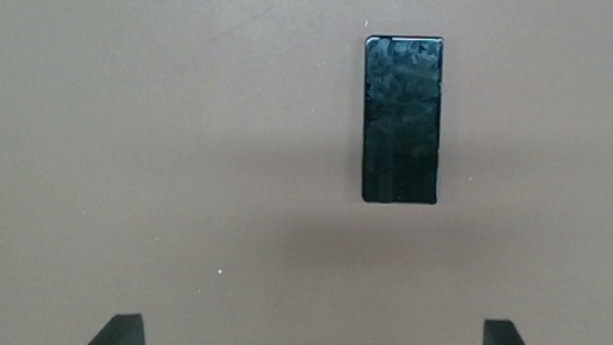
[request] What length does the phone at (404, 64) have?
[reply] About 15.5 cm
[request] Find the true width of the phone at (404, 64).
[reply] About 7.1 cm
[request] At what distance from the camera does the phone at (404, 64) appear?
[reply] About 53.1 cm
